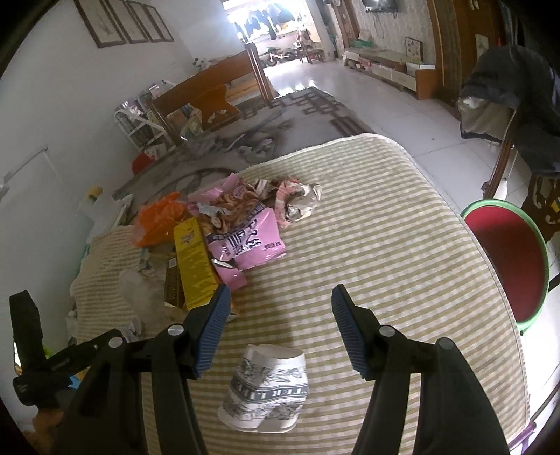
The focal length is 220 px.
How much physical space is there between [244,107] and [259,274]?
0.603m

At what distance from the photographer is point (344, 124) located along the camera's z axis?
36.8 cm

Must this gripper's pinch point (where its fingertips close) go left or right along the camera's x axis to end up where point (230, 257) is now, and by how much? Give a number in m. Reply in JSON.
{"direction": "left", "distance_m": 0.053}

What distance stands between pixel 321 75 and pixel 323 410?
3922 mm

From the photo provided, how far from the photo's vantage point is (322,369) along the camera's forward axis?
0.547 feet

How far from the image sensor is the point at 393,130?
4.744 feet

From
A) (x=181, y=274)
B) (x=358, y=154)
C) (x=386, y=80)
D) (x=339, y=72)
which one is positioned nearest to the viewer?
(x=181, y=274)

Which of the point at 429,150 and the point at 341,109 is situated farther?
the point at 429,150

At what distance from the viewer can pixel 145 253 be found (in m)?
0.270

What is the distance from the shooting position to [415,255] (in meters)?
0.193

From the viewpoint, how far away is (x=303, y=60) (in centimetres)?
360.7

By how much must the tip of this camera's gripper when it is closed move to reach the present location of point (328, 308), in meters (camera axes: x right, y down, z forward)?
(0.046, 0.035, 0.069)

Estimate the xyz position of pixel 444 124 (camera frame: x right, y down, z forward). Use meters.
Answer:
(1.467, -0.994, 1.303)

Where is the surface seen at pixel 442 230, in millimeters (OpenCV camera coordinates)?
(184, -6, 193)

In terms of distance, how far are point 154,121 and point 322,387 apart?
1.227 meters

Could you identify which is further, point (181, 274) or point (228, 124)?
point (228, 124)

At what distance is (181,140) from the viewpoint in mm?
660

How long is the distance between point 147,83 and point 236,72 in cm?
123.0

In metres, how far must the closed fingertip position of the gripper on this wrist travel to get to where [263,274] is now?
0.119

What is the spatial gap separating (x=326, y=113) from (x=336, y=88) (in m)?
2.569

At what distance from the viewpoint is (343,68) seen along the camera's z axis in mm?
2777

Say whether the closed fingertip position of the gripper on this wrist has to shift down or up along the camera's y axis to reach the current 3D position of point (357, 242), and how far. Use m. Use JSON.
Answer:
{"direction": "up", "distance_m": 0.029}

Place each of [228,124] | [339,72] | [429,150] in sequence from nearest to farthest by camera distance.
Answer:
[228,124] → [429,150] → [339,72]

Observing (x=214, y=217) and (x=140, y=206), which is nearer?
(x=214, y=217)

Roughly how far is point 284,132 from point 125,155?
0.919 metres

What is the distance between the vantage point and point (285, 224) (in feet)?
0.806

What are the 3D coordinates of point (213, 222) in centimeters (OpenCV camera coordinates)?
(-7.2, -1.5, 22.4)
